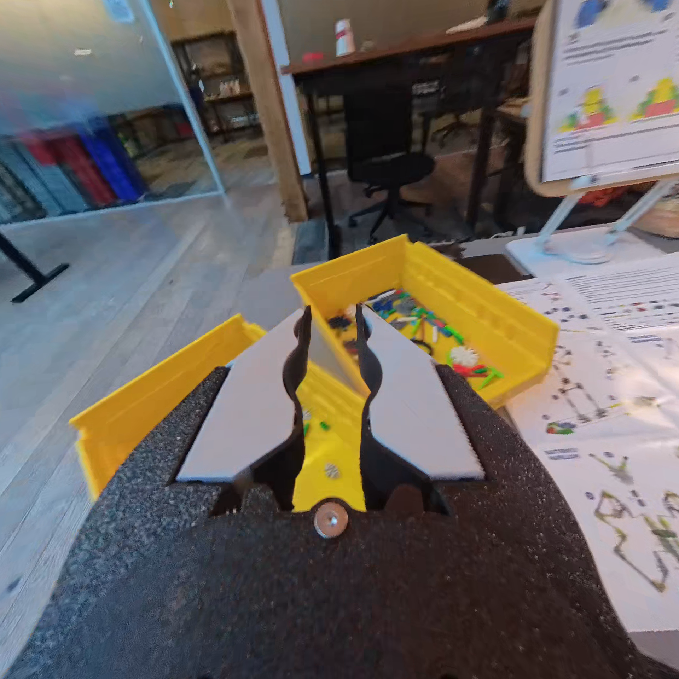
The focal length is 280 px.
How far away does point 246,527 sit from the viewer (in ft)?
0.167

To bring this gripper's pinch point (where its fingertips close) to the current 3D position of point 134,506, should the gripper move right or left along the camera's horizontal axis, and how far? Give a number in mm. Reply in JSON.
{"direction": "left", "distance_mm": 41}

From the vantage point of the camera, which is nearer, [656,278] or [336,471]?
[336,471]

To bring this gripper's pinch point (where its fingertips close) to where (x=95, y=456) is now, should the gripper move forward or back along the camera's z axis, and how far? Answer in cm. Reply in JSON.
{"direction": "forward", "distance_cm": 12.6}

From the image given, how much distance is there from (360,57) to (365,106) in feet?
2.287

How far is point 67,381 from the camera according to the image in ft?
4.900

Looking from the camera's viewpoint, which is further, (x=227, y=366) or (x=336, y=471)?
(x=336, y=471)

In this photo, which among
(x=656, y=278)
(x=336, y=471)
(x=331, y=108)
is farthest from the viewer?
(x=331, y=108)

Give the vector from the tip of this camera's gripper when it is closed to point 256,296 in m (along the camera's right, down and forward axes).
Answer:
(-0.180, -0.077, 0.461)

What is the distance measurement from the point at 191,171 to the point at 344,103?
12.358 ft

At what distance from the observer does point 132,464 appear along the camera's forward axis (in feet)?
0.213

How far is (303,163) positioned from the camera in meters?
3.394

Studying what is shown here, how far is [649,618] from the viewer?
216 mm

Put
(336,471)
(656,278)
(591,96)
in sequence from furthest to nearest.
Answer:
(656,278) → (591,96) → (336,471)

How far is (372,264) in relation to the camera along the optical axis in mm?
488

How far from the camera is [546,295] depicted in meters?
0.472

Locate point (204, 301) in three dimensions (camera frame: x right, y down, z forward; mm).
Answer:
(-885, -247, 1865)

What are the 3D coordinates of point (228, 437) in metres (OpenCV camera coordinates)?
(-0.028, 0.025, 0.072)

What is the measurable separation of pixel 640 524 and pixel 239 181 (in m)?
4.537

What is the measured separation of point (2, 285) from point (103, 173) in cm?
204.7

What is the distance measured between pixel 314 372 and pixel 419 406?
23.0 centimetres

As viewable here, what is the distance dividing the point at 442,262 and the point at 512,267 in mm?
221

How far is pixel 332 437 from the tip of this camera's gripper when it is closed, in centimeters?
23.9

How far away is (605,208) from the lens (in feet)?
6.560

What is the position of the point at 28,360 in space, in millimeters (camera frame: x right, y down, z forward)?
(-1817, 123, 1662)

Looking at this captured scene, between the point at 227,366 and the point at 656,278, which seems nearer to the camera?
the point at 227,366

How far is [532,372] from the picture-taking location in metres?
0.323
